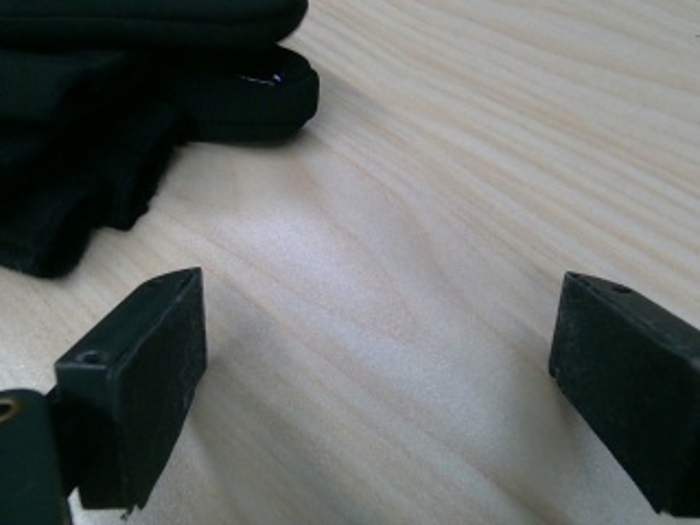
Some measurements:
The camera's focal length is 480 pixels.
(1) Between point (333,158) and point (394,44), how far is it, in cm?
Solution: approx. 5.3 centimeters
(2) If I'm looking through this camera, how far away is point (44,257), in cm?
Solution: approx. 10.6 centimeters
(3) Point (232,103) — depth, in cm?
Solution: approx. 12.6 centimeters
